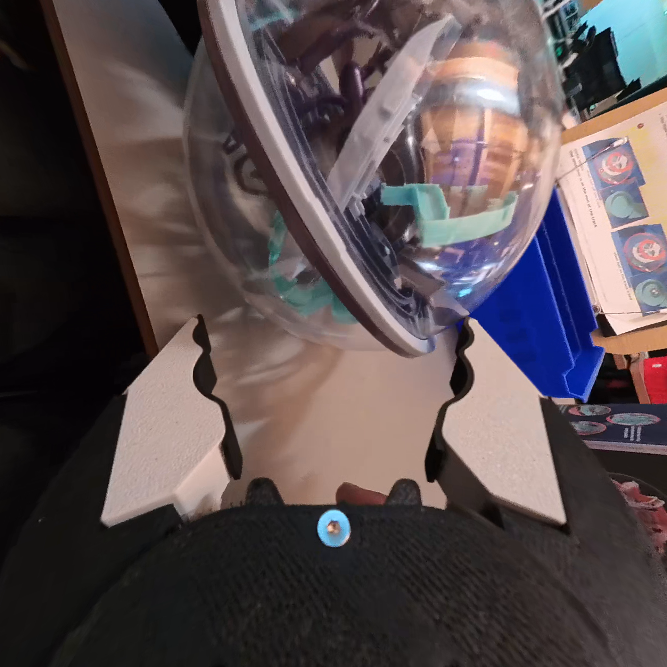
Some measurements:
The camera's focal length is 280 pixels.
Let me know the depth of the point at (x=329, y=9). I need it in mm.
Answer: 74 mm
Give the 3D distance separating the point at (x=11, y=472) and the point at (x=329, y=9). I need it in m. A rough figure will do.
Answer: 0.25 m
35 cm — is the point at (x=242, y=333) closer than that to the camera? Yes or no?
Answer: Yes
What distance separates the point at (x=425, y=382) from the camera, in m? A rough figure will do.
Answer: 0.28 m
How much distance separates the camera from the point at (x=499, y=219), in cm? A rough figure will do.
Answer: 9 cm
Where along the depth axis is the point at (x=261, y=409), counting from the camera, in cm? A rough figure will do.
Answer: 17 cm
